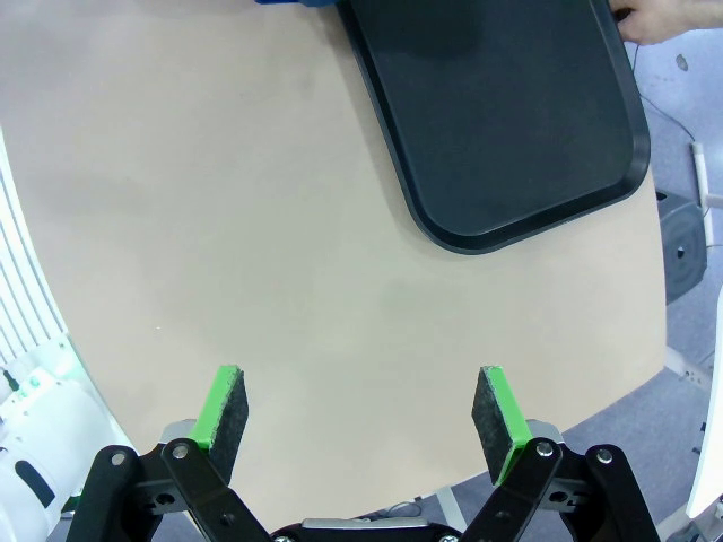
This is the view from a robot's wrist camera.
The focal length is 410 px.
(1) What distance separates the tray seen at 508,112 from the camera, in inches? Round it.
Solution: 12
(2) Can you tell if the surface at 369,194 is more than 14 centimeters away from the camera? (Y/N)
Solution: Y
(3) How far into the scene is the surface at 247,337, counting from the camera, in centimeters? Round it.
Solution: 33
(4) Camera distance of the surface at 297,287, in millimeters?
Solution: 330
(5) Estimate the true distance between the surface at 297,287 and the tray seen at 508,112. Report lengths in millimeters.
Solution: 231
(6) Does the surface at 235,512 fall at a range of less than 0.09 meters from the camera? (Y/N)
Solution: Y
